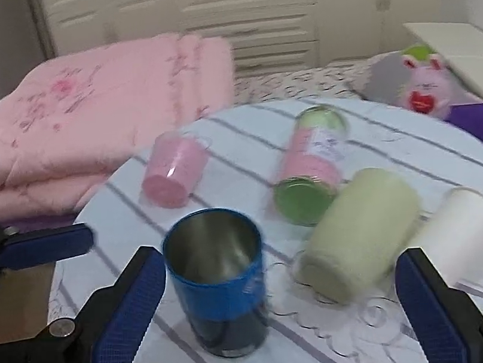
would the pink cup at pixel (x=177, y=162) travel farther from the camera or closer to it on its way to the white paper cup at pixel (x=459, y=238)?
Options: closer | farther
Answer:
closer
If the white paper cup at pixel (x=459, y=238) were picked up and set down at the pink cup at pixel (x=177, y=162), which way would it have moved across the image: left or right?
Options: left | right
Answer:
left
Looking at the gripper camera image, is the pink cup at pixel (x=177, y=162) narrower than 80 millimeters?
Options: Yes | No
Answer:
Yes
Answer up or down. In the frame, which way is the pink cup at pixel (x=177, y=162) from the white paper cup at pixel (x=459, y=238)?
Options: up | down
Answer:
up
